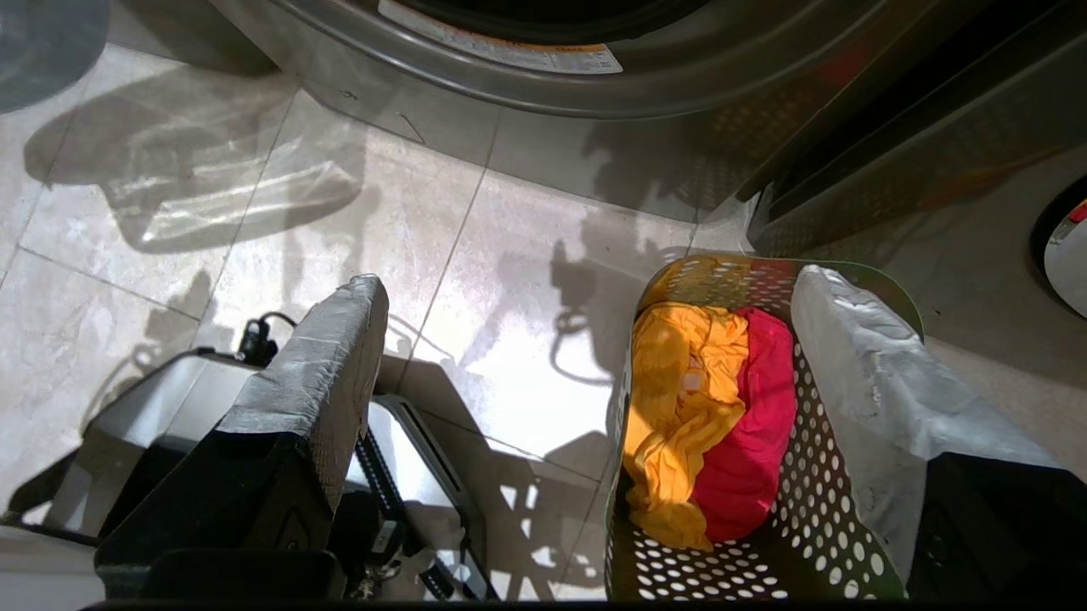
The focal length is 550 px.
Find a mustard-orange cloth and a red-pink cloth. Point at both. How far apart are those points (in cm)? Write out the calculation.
Mustard-orange cloth: at (678, 407), depth ≈ 72.4 cm
Red-pink cloth: at (752, 442), depth ≈ 69.6 cm
Offset in the image plane ≈ 9.7 cm
Depth offset = 72.4 − 69.6 = 2.8 cm
Distance = √(offset in the image plane² + depth offset²) = √(9.7² + 2.8²) = 10.1 cm
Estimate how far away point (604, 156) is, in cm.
62.9
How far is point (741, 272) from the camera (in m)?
0.579
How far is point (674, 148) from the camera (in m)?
0.550
